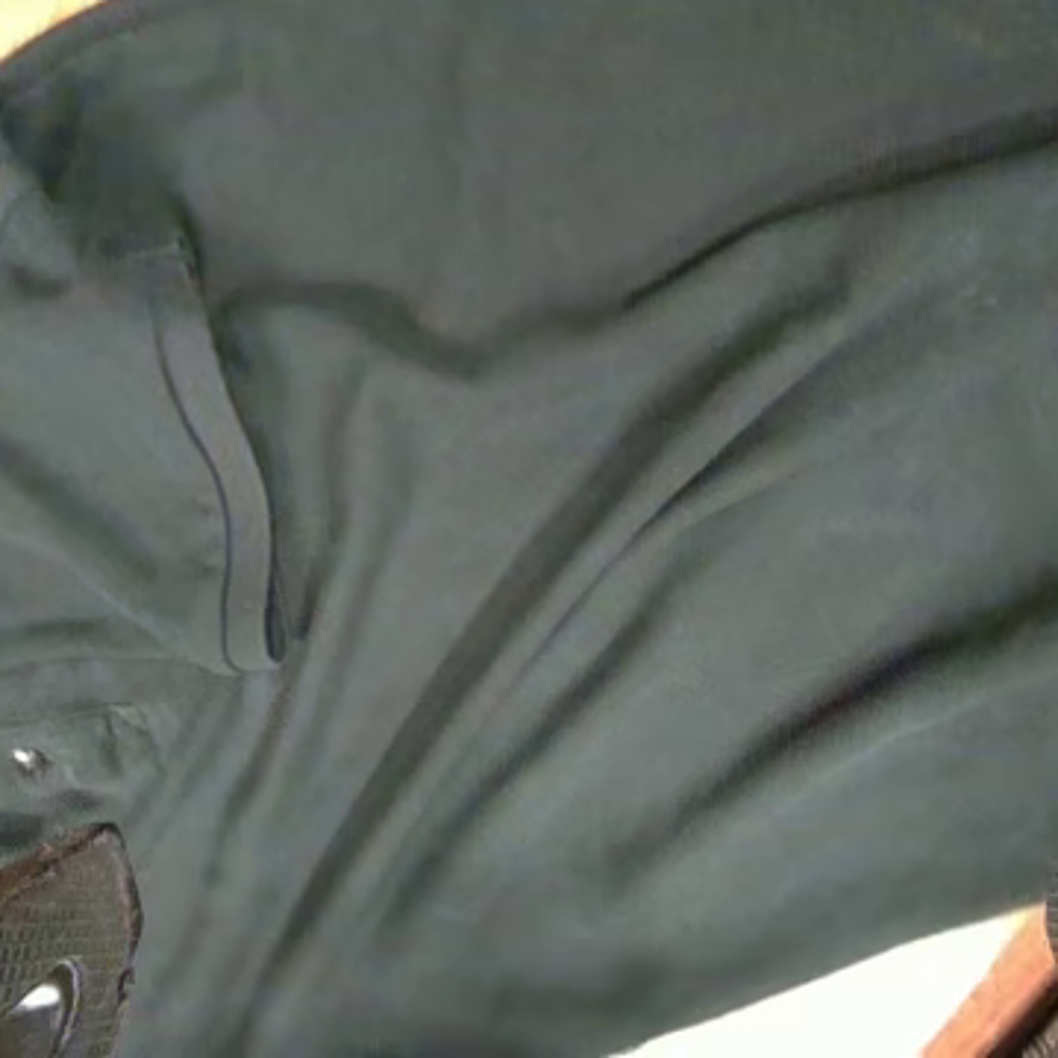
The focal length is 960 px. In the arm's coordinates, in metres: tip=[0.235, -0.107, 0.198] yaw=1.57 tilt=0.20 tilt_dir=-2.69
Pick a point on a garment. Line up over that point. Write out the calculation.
Garment: at (436, 509)
Where the gripper would land: (678, 476)
Offset right in the picture: about -0.078 m
Offset up in the picture: about -0.013 m
Picture right, in the arm's axes = (cos(yaw), sin(yaw)) = (cos(1.57), sin(1.57)) = (0.001, 1.000)
Picture up, in the arm's axes = (-sin(yaw), cos(yaw)) = (-1.000, 0.001)
Move = offset right * picture right + offset up * picture up = -0.078 * (0.001, 1.000) + (-0.013) * (-1.000, 0.001) = (0.013, -0.078) m
Target = tip + move = (0.235, -0.107) + (0.013, -0.078) = (0.248, -0.185) m
Distance to move = sqrt(0.013^2 + (-0.078)^2) = 0.079 m
Lined up already (within 0.02 m)? 0.079 >= 0.02, so no
